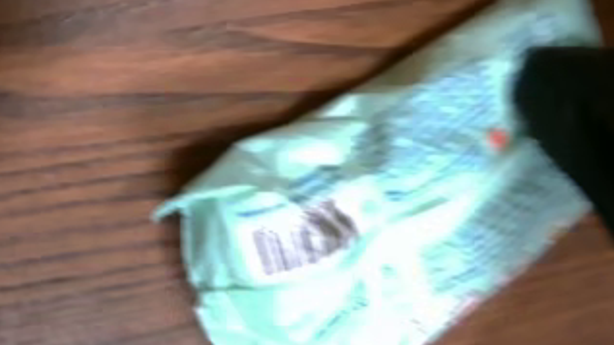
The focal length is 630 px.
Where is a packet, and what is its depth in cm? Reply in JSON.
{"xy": [376, 198], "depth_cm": 15.0}
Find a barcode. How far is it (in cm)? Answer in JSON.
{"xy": [305, 235], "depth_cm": 14.4}
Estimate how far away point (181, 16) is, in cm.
14.0
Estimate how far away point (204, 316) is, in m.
0.152
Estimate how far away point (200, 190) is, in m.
0.141
